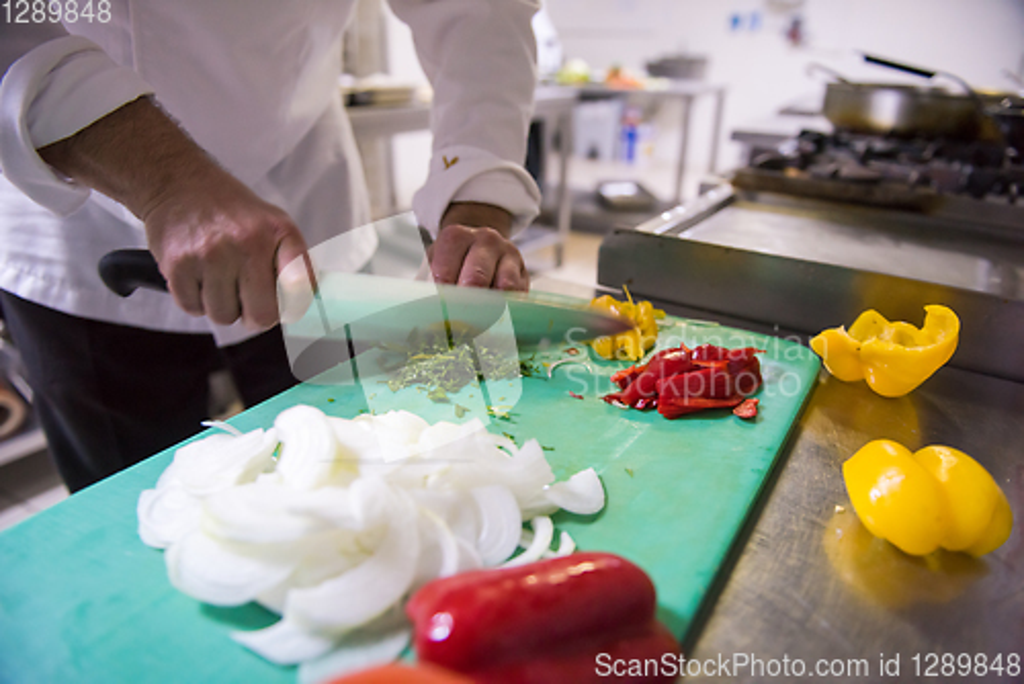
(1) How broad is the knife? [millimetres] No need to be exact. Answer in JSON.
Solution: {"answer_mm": 42}
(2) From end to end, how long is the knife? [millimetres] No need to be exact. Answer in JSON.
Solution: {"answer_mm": 357}
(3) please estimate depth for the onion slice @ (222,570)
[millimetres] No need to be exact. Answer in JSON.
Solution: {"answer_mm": 357}
